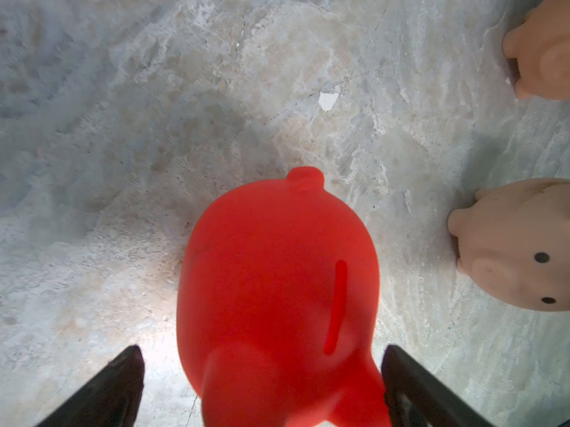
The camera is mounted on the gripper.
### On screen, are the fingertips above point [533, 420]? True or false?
True

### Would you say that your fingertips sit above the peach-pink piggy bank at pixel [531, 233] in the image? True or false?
False

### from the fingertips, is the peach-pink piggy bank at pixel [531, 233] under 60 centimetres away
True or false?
True

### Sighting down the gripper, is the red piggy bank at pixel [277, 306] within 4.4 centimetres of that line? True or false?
True

